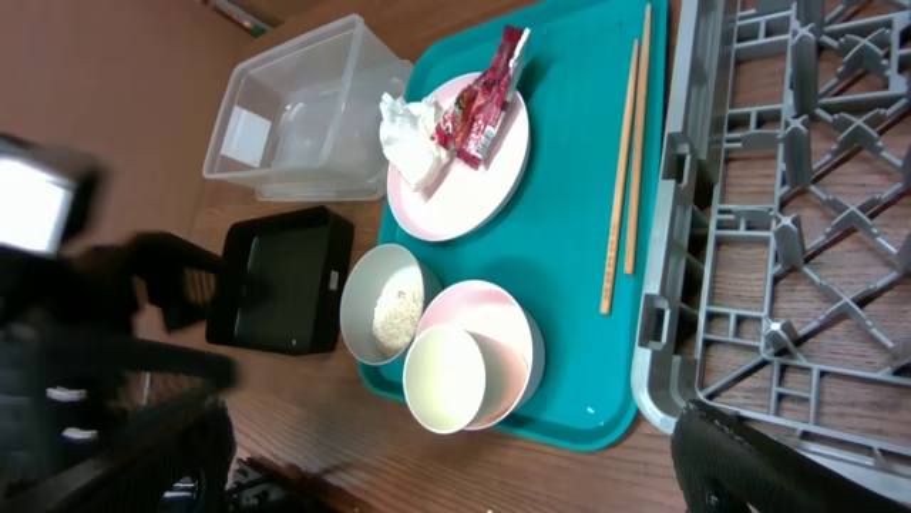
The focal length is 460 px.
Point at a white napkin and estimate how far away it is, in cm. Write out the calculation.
Position in the image: (413, 151)
Edges: (407, 105), (422, 187)
Size in the image = √((422 − 407)² + (187 − 105)²) = 83 px
True size ≈ 9.2 cm
Distance = focal length × true size ÷ size in the image = 460 × 9.2 ÷ 83 = 51.0 cm
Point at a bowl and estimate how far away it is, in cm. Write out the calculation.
Position in the image: (377, 318)
Edges: (355, 354), (410, 252)
Size in the image = √((410 − 355)² + (354 − 252)²) = 116 px
True size ≈ 12.0 cm
Distance = focal length × true size ÷ size in the image = 460 × 12.0 ÷ 116 = 47.6 cm
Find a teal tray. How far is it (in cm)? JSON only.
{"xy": [535, 251], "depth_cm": 41.7}
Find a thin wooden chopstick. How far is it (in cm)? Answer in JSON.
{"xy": [634, 63], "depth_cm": 39.6}
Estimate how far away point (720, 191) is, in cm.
32.0
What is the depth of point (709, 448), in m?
0.082
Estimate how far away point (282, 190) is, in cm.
64.8
